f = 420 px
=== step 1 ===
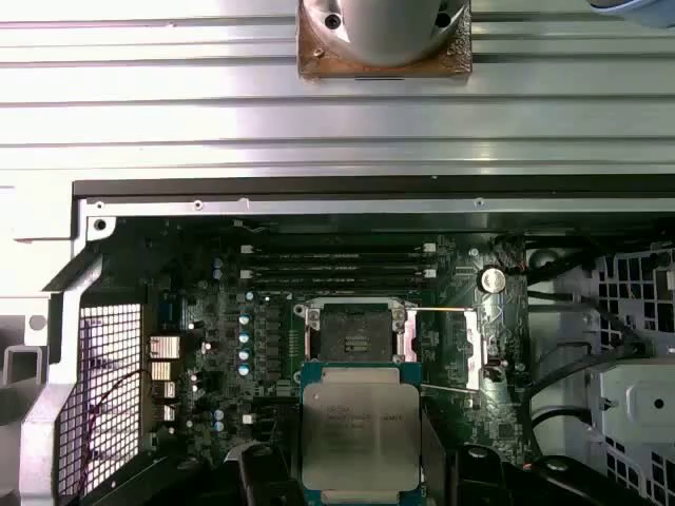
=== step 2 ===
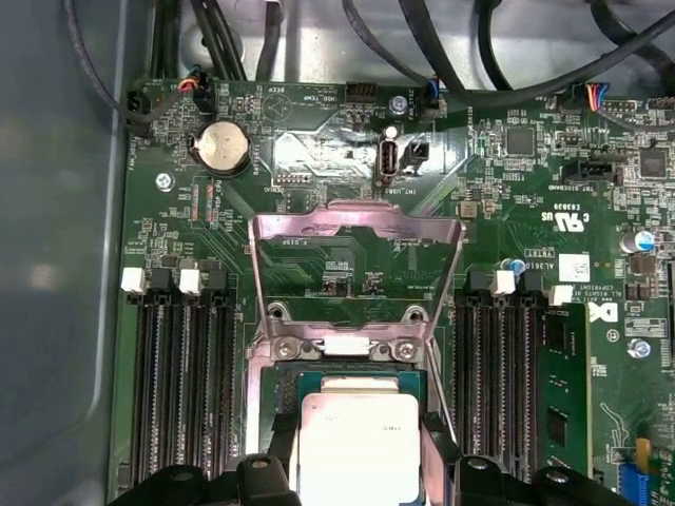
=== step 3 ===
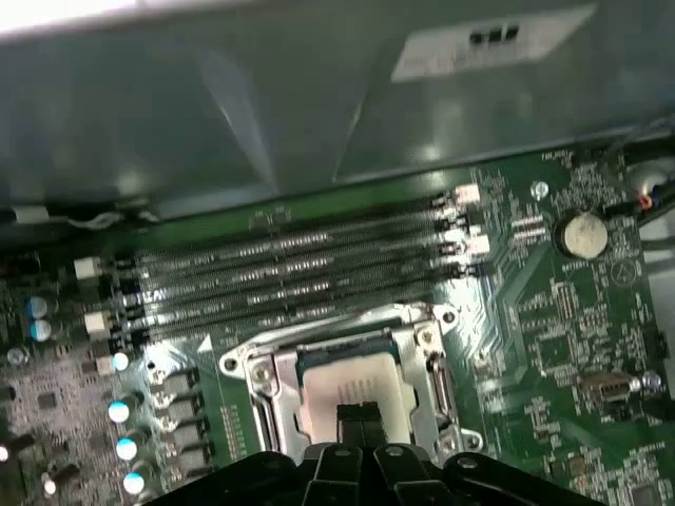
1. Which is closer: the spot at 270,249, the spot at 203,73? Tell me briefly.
The spot at 203,73, it seems.
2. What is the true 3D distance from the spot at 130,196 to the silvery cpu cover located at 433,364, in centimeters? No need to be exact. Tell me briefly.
Best guess: 13 cm.
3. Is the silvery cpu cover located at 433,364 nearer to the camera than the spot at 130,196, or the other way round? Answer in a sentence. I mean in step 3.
The spot at 130,196 is closest.
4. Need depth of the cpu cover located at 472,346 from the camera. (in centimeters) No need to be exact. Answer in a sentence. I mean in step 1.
It's 30 cm away.
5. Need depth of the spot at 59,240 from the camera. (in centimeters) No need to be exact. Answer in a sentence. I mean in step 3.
I'd estimate 17 cm.
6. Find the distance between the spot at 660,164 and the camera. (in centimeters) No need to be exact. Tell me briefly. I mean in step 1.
About 37 cm.
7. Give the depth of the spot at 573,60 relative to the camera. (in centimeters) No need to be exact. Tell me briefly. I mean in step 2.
Estimated at 19 cm.
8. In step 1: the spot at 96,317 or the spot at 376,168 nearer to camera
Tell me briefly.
Looks like the spot at 96,317.
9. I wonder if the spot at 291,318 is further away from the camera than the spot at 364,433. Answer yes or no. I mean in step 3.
yes
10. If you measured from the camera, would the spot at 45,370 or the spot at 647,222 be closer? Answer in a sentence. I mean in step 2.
The spot at 45,370 is the nearer one.
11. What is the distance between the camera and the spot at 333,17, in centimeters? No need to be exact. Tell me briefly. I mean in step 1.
About 35 cm from the camera.
